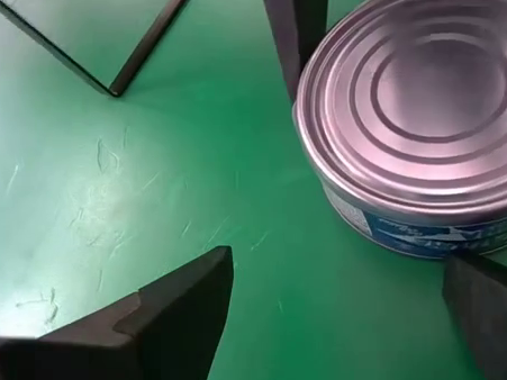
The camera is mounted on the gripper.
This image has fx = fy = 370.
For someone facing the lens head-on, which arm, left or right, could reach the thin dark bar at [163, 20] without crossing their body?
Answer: right
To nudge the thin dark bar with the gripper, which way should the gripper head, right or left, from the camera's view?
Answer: left
